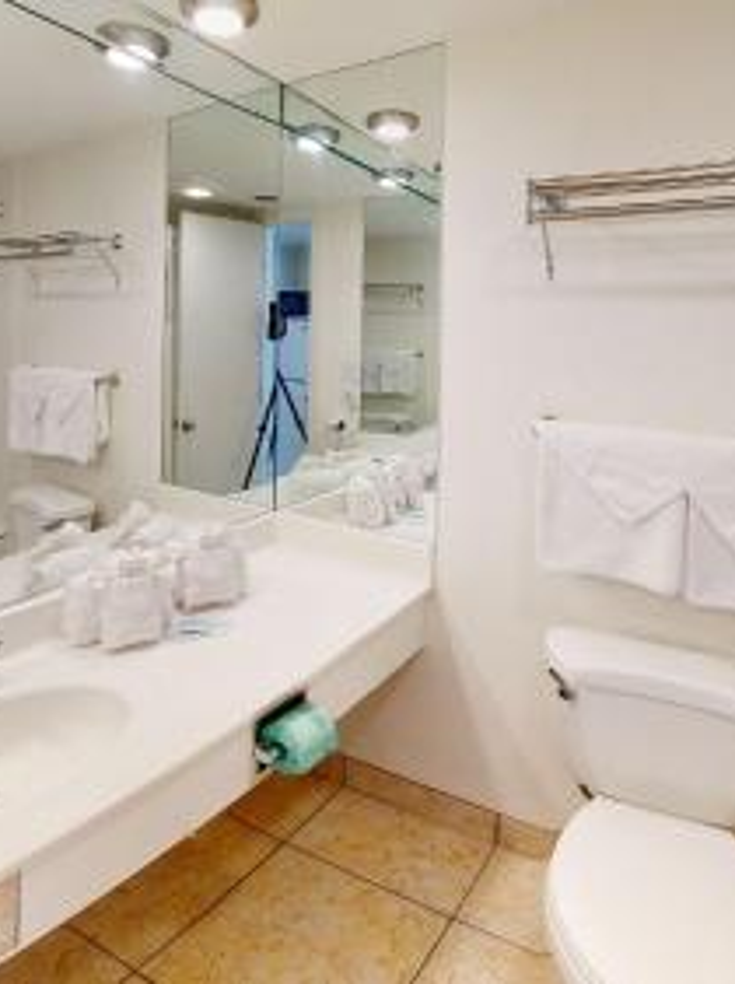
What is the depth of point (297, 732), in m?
1.339
